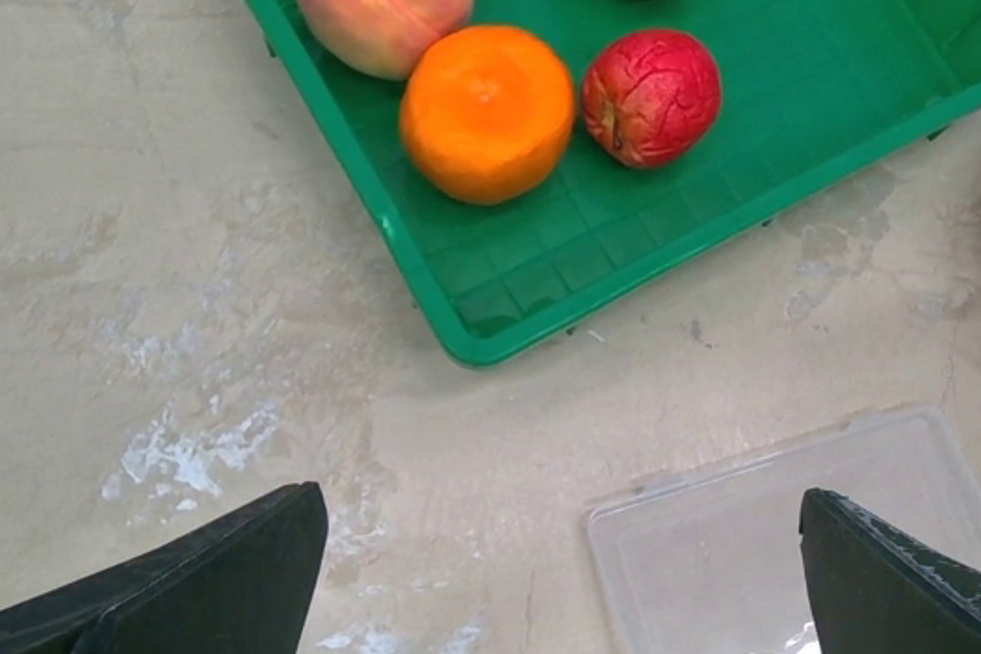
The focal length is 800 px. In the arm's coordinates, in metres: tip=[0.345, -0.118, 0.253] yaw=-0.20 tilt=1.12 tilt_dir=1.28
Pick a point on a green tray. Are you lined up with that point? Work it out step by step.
Green tray: pixel (870, 28)
Where the gripper would land if lowered vertically: (489, 557)
Offset right in the picture ≈ 0.216 m
Offset up in the picture ≈ 0.311 m
Picture right, in the arm's axes = (cos(yaw), sin(yaw)) = (cos(-0.20), sin(-0.20)) = (0.980, -0.199)
Picture up, in the arm's axes = (-sin(yaw), cos(yaw)) = (0.199, 0.980)
Move = offset right * picture right + offset up * picture up = 0.216 * (0.980, -0.199) + 0.311 * (0.199, 0.980) = (0.274, 0.262) m
Goal = tip + move = (0.345, -0.118) + (0.274, 0.262) = (0.619, 0.144) m
Length of the move = sqrt(0.274^2 + 0.262^2) = 0.379 m
Lined up (within 0.02 m)? 0.379 >= 0.02, so no
